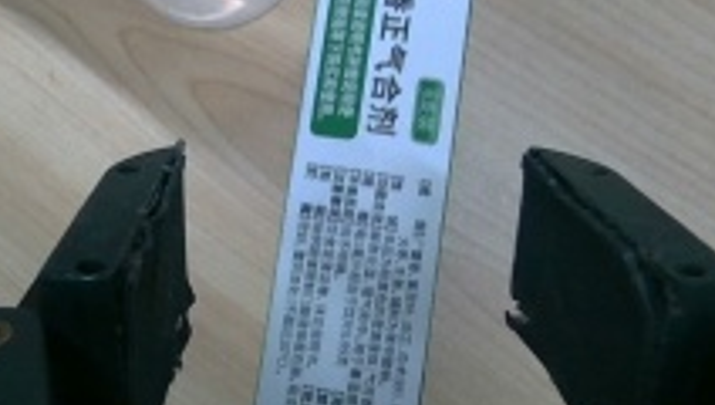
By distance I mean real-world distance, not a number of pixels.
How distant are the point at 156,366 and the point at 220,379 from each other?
135 millimetres

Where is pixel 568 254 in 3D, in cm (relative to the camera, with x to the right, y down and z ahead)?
(2.5, 0.6, 9.1)

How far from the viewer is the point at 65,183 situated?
21.5cm

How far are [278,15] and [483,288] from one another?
10.3cm

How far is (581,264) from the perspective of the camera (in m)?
0.09

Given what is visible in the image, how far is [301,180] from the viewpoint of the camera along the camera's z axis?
12.5 cm

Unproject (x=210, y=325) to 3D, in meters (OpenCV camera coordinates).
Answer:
(-0.043, 0.036, 0.214)

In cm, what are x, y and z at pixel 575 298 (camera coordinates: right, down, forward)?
(2.5, 1.1, 9.0)

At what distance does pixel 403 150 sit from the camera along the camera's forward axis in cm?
12.6

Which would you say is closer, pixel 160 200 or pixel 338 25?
pixel 160 200

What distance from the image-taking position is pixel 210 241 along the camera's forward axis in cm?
21.7

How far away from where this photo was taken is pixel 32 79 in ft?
0.71

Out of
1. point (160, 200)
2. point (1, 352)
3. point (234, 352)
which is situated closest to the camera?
point (1, 352)

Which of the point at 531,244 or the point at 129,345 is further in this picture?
the point at 531,244

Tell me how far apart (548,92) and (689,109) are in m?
0.04

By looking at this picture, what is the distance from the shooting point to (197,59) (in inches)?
8.72

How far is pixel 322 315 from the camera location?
124 mm

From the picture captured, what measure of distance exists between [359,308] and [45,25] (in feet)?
0.51

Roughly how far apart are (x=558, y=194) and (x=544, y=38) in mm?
146

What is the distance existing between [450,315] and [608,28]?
0.10 metres

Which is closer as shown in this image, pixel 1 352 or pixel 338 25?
pixel 1 352

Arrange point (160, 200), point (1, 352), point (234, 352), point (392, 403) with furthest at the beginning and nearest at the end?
point (234, 352) → point (392, 403) → point (160, 200) → point (1, 352)

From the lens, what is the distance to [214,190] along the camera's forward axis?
21.8 centimetres
